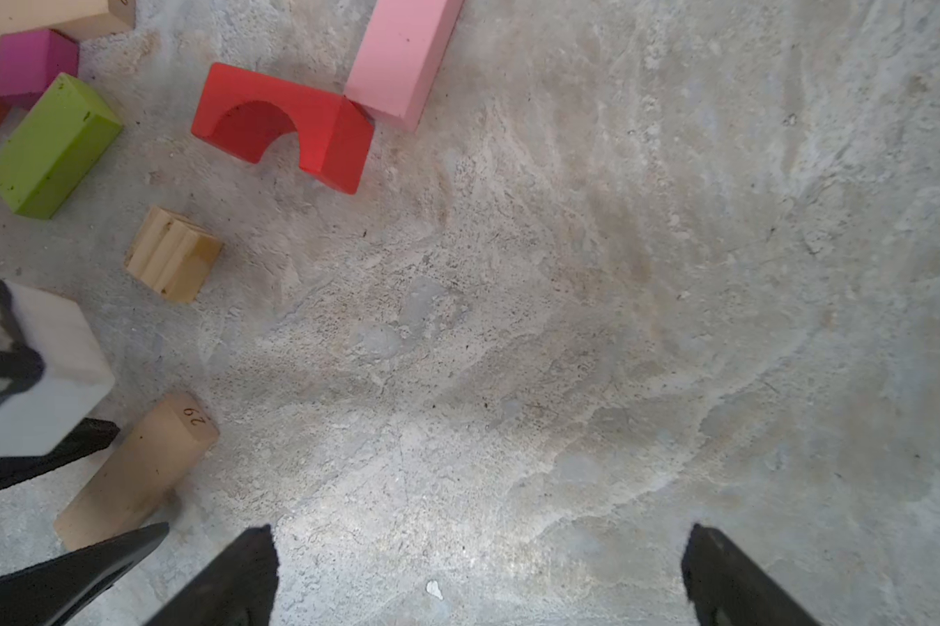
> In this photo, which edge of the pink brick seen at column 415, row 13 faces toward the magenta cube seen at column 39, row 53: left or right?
Left.
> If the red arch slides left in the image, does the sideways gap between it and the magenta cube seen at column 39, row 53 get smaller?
Yes.
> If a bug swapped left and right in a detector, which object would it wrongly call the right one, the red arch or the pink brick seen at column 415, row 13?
The red arch.
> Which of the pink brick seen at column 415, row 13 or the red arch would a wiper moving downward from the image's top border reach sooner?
The pink brick.
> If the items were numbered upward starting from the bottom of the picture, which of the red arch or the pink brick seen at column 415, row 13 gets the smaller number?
The red arch.
